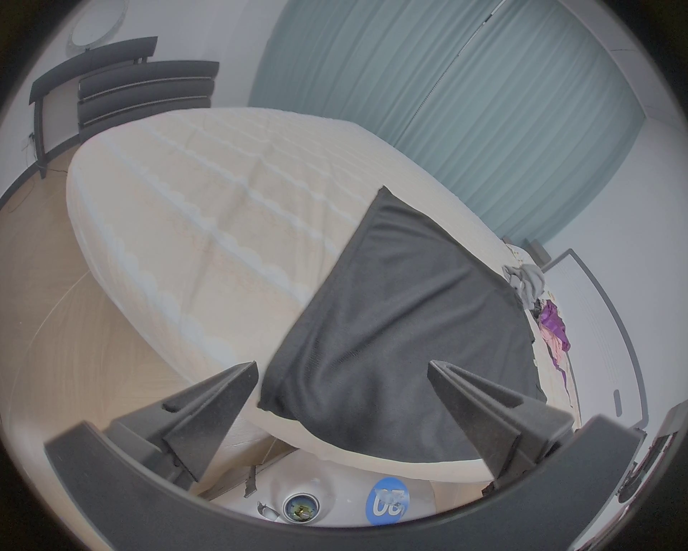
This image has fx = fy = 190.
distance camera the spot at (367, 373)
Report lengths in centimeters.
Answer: 13.7 centimeters
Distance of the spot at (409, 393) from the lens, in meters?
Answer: 0.143 meters
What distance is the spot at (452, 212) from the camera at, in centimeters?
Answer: 66.3 centimeters
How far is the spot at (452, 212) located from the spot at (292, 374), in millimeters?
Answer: 790 millimeters
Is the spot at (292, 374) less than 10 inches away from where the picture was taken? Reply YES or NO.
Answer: YES
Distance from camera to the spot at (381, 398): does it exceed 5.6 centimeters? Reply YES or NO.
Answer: YES
